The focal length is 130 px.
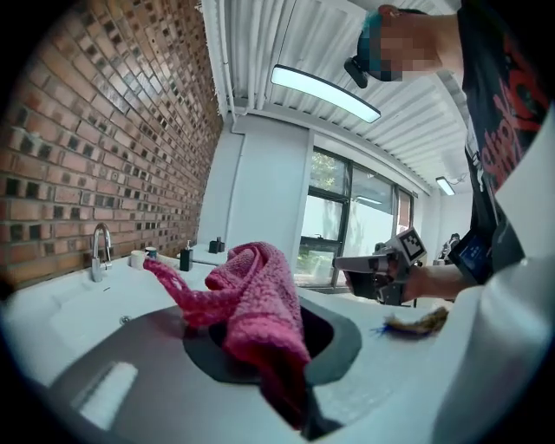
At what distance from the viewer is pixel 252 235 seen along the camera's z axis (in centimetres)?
168.7

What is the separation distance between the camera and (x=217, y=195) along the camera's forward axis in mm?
1597

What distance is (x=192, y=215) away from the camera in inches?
52.73

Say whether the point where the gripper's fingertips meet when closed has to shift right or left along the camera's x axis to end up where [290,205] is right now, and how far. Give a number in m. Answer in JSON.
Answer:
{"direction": "right", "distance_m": 0.156}

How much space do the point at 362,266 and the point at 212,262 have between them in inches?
43.01

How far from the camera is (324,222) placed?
2.206 m

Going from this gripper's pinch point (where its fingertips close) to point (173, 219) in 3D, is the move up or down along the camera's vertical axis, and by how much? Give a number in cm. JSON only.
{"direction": "up", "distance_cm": 5.7}

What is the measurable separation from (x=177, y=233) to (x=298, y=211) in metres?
1.461

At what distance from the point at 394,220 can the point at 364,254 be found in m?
1.236

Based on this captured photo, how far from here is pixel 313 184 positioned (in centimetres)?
212.9

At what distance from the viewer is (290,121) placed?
1.715m

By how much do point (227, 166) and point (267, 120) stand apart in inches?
37.40

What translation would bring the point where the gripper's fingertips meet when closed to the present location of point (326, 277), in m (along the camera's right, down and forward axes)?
(0.865, 1.011, 2.115)

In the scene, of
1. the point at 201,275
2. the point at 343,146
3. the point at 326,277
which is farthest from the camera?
the point at 326,277

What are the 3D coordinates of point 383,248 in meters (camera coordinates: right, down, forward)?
(0.220, 0.060, 0.230)

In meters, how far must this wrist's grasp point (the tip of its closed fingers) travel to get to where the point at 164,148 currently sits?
1.094

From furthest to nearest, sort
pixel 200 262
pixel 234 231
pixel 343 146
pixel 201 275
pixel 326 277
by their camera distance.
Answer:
pixel 326 277 > pixel 343 146 > pixel 234 231 > pixel 200 262 > pixel 201 275

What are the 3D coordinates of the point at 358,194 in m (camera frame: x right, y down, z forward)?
(1.574, -0.506, 2.346)

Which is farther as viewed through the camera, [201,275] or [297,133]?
[297,133]

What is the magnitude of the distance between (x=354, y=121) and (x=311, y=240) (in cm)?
205.1

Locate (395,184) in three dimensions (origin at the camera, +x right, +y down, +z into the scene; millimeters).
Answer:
(2871, -891, 2569)

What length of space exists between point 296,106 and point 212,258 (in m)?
2.275

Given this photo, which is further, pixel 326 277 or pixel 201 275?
pixel 326 277

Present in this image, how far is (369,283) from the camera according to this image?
22.2cm

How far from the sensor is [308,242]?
2.122 meters

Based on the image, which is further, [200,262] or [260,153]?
[260,153]

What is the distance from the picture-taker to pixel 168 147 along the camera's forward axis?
694mm
